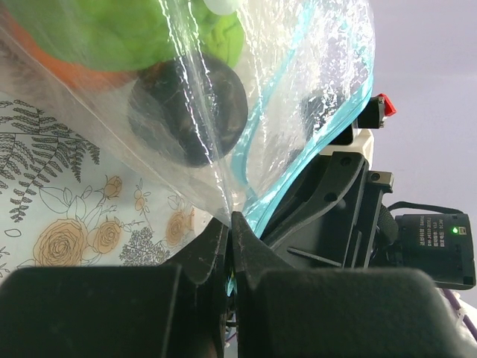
> How far off is the leaf located at <52, 195> from whoever took this picture, in centimeters? Just the number.
18.0
> How long is the leaf located at <52, 195> please, in centimeters? Just the number.
1.8
